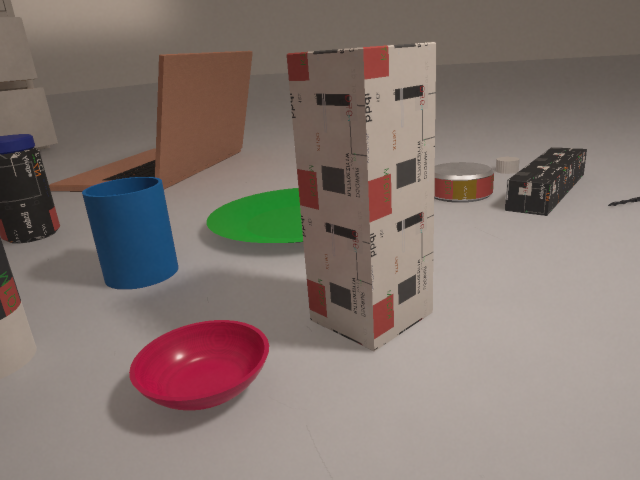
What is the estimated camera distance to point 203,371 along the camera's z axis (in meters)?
0.32

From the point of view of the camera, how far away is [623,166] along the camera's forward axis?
2.393 ft

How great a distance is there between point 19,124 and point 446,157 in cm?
101.5

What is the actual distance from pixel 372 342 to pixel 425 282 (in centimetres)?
6.2

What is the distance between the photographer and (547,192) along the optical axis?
543 mm

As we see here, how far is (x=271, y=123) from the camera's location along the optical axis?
1.49 metres

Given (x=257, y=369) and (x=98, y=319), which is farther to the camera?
(x=98, y=319)

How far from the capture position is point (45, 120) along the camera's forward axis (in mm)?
1236

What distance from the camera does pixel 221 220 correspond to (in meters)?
0.58

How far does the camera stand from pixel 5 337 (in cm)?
33.0

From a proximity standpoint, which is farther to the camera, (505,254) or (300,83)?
(505,254)

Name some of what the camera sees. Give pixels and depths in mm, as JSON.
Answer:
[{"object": "can", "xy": [463, 182], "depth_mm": 608}, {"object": "box", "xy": [366, 185], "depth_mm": 288}]

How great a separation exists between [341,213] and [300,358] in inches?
4.01

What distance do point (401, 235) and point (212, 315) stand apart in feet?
0.56

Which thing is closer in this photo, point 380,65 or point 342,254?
point 380,65

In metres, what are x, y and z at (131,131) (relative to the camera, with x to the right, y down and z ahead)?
(-0.600, -0.345, 1.551)

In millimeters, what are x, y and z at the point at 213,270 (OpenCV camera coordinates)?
(-104, 30, 477)

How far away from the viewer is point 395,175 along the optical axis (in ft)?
0.99
